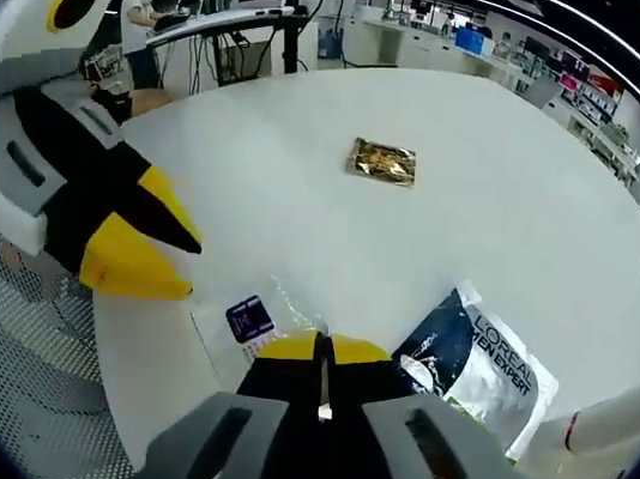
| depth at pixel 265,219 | 174 mm |
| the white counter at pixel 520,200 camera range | 206 mm |
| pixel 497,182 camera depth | 221 mm |
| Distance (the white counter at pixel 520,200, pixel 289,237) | 242 mm |
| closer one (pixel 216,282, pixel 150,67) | pixel 216,282 |
